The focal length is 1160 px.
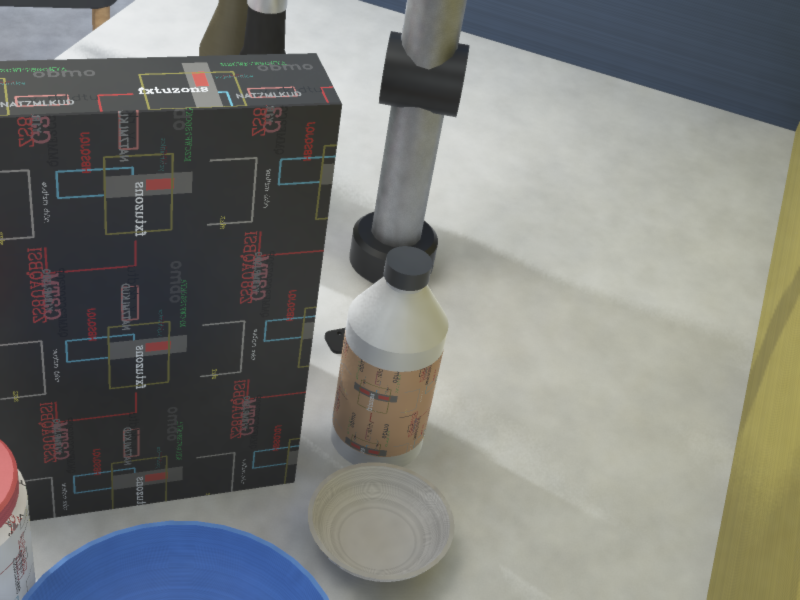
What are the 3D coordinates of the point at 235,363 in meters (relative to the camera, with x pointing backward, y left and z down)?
(-0.711, 0.101, 0.039)

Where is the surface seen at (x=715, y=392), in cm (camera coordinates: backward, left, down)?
(-93.9, -25.5, 7.5)

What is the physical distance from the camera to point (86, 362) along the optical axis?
674mm

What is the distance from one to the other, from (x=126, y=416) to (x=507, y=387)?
1.048 ft

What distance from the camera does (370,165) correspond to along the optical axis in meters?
1.120

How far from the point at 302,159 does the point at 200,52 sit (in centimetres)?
37.9

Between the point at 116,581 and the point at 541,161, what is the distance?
656 mm

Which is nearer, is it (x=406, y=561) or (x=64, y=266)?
(x=64, y=266)

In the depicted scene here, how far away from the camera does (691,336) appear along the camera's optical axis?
990mm

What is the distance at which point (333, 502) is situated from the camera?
0.780 meters

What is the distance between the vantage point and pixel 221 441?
0.753 meters

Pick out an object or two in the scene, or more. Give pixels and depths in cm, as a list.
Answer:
- bottle (389,364): 75.7 cm

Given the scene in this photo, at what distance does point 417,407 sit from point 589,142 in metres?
0.517

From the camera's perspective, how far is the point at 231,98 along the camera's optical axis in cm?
59.8

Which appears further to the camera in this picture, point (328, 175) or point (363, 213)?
point (363, 213)

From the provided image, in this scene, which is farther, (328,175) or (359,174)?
(359,174)

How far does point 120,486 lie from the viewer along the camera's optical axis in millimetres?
752

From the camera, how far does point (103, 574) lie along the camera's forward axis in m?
0.671
